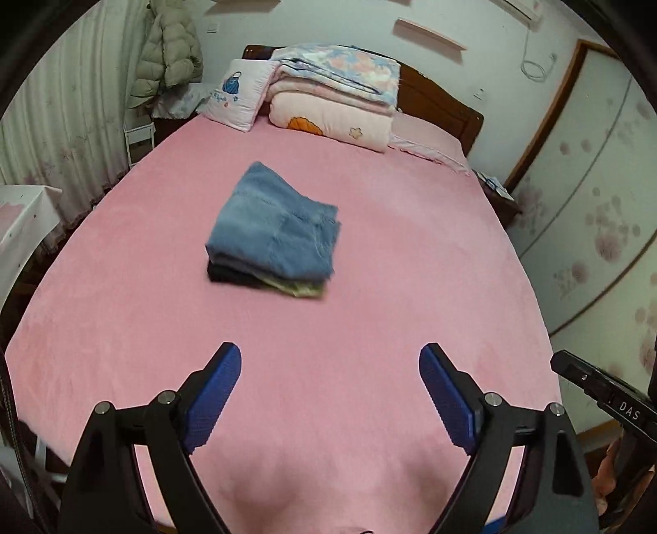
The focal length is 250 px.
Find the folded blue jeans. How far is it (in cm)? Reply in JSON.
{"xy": [272, 224], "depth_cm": 58.6}
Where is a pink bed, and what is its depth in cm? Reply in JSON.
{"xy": [390, 296], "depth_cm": 64.4}
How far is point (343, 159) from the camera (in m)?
1.062
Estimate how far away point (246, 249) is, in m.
0.516
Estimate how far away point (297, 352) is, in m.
0.493
